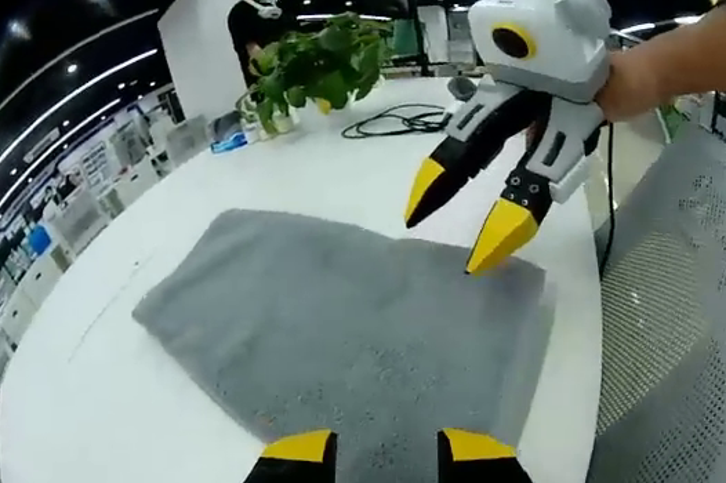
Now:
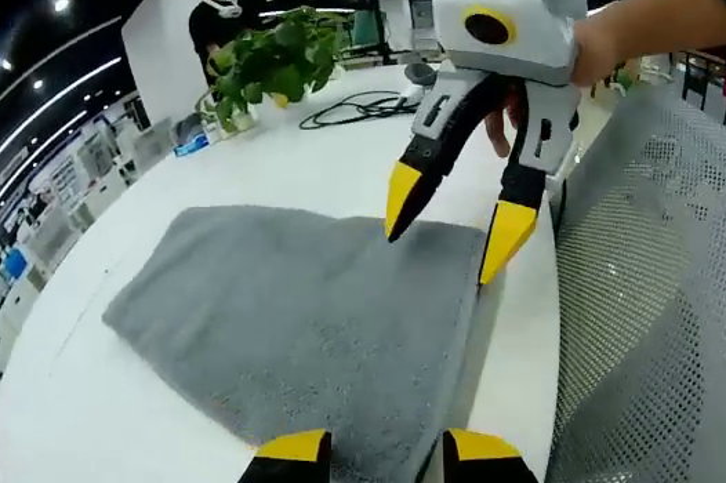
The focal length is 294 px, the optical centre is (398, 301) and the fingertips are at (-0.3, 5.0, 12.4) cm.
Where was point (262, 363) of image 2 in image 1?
[312, 385]
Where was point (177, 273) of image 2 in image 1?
[216, 278]
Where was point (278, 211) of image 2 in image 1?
[325, 223]
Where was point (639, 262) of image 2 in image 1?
[672, 298]
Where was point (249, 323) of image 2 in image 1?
[297, 338]
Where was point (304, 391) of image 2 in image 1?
[359, 417]
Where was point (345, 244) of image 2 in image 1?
[399, 267]
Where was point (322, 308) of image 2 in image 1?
[376, 330]
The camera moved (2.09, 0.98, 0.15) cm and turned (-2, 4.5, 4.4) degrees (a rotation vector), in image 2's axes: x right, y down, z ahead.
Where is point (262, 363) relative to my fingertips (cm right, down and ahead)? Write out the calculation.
Same point in image 1: (312, 385)
Lens distortion: too large to triangulate
Depth: about 16.3 cm
Right of the camera: about -8.3 cm
Down from the camera: about 3.8 cm
From the fingertips = (right, down, depth) - fingertips = (-8.3, 3.8, 16.3) - (-0.3, 5.0, 12.4) = (-8.0, -1.2, 3.9) cm
Is that point where the fingertips would close? no
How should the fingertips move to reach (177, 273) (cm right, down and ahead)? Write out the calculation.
Same point in image 1: (216, 278)
Lens distortion: too large to triangulate
Depth: about 23.0 cm
Right of the camera: about -22.0 cm
Down from the camera: about -2.7 cm
From the fingertips = (right, down, depth) - fingertips = (-22.0, -2.7, 23.0) - (-0.3, 5.0, 12.4) = (-21.7, -7.7, 10.6) cm
Is that point where the fingertips would close? no
